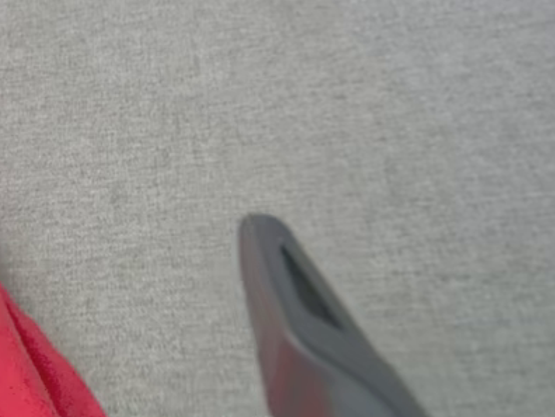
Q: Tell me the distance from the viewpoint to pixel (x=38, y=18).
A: 10.6 inches
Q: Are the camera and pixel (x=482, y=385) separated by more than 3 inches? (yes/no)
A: Yes
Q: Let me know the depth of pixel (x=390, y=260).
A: 7.9 inches
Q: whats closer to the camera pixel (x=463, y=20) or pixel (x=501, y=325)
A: Pixel (x=501, y=325)
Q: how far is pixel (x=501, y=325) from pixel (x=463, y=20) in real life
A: 4.6 inches
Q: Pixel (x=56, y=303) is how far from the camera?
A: 7.5 inches
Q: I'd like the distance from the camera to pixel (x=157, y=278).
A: 7.7 inches
